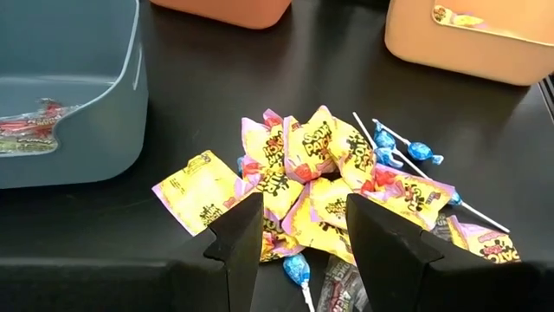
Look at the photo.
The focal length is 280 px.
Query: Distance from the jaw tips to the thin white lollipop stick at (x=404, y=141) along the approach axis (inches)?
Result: 9.4
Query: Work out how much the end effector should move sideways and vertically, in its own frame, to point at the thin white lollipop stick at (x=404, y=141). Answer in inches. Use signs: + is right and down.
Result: [5.7, 1.7]
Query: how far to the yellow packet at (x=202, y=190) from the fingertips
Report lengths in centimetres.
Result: 18.8
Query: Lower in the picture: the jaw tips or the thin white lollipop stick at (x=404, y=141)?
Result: the jaw tips
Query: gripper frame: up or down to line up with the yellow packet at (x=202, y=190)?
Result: down
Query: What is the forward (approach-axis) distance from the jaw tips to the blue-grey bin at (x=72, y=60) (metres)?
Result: 0.257
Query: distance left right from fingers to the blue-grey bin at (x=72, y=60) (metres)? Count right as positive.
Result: -0.261
